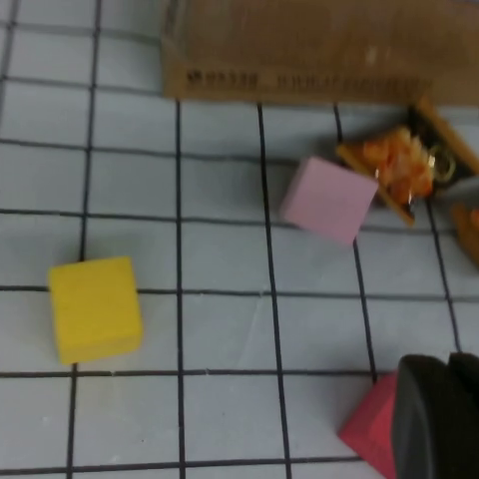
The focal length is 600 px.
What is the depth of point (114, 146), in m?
0.34
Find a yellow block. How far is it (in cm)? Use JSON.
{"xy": [95, 308], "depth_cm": 26.3}
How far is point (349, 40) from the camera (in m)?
0.31
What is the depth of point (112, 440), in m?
0.27
